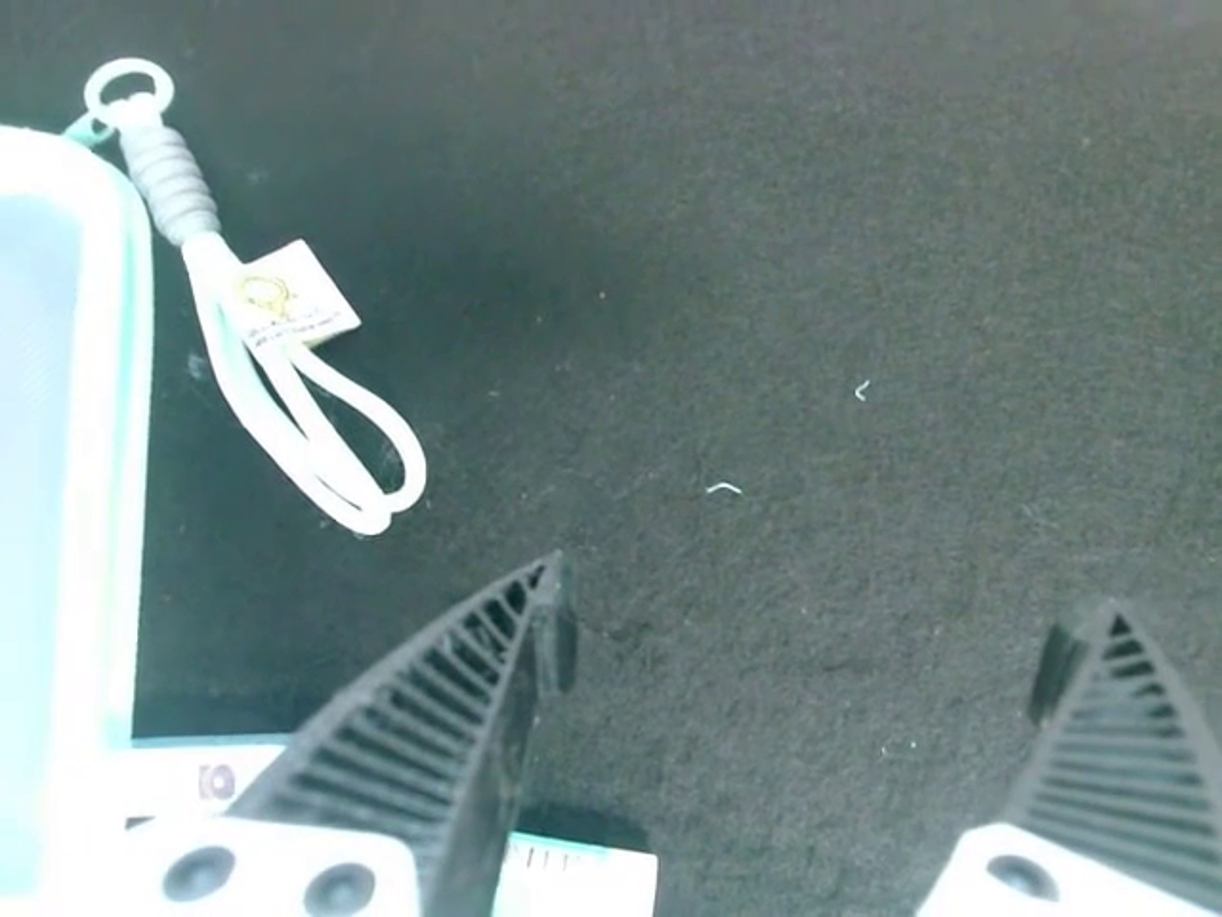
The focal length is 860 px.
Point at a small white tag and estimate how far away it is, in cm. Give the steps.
Location: (287, 297)
Edge pixels: (244, 335), (328, 277)
Size in the image = sqrt((328 - 244)^2 + (335 - 277)^2) = 102 px
True size ≈ 2.8 cm
Depth = focal length * true size / size in the image = 860 * 2.8 / 102 = 23.6 cm
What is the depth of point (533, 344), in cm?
24.4
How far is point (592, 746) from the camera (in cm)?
23.2
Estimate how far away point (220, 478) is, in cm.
24.2
